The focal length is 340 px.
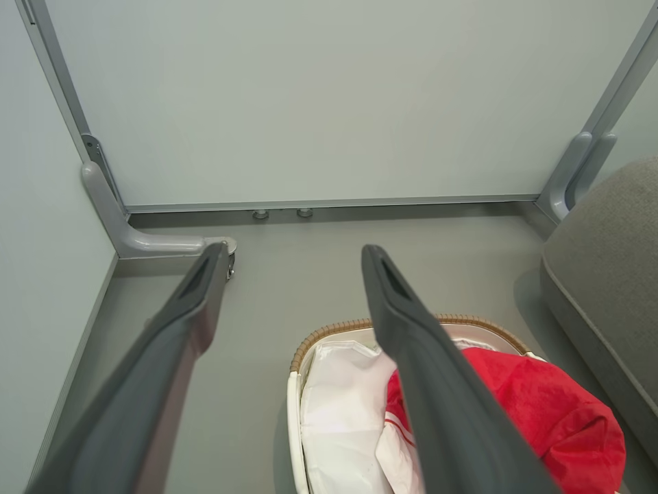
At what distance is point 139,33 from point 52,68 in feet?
0.440

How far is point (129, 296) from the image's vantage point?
58.2cm

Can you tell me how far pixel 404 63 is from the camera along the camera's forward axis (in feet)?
1.812

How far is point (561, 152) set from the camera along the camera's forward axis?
2.486ft

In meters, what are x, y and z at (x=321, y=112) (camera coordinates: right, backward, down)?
(-0.012, -0.583, -0.236)

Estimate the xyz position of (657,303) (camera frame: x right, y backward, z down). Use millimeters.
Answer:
(393, -433, 68)

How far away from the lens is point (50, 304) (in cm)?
36.0

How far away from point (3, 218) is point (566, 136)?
942 millimetres

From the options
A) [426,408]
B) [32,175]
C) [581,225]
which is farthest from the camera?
[581,225]

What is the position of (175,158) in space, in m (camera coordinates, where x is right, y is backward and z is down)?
(-0.279, -0.582, -0.164)

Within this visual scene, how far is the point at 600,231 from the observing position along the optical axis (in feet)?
1.655

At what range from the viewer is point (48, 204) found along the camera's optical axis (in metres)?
0.358

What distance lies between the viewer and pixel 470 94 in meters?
0.617

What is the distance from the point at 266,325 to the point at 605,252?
51.1 cm

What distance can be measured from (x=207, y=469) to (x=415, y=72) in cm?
67.0

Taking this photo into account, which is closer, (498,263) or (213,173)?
(213,173)

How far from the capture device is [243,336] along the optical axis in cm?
55.9

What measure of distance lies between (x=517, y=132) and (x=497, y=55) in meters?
0.175

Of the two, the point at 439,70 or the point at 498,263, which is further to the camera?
the point at 498,263

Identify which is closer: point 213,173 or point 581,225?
point 581,225

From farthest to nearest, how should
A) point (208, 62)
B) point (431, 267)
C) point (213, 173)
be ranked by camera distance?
point (431, 267) > point (213, 173) > point (208, 62)

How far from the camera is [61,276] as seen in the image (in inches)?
15.12

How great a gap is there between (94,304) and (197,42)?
42.3 centimetres
